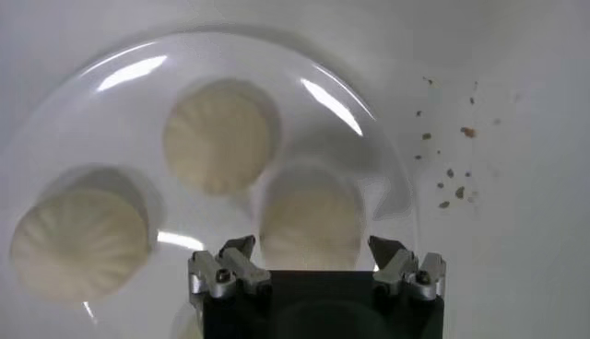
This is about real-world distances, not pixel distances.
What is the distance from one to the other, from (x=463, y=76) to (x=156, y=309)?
0.335 meters

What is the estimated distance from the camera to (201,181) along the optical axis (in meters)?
0.243

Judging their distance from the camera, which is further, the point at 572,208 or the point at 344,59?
the point at 572,208

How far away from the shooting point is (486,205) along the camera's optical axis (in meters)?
0.278

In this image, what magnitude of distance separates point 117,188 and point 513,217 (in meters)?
0.350

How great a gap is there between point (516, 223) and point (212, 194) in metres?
0.279

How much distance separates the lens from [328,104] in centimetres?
24.6

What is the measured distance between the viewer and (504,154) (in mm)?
280

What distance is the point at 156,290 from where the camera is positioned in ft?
0.797

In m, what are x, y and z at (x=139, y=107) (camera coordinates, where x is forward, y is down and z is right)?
(0.233, -0.049, -0.123)

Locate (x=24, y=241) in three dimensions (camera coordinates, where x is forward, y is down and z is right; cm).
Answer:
(19.3, 4.6, -17.7)

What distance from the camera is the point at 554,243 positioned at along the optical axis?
0.935 ft

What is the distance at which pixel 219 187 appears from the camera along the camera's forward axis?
24.4 centimetres

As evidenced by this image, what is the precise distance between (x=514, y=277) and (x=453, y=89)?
0.609 ft

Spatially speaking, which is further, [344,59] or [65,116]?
[344,59]

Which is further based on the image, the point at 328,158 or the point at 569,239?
the point at 569,239

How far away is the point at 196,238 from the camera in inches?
9.73

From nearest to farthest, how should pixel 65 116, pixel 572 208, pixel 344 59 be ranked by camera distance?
pixel 65 116 → pixel 344 59 → pixel 572 208

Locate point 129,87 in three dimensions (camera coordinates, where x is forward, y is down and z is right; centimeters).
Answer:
(22.7, -6.3, -12.8)

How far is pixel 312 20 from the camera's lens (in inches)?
10.27

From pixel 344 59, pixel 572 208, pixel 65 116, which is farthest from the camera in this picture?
pixel 572 208

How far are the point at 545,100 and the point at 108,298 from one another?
423 millimetres

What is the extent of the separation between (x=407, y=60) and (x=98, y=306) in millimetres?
330
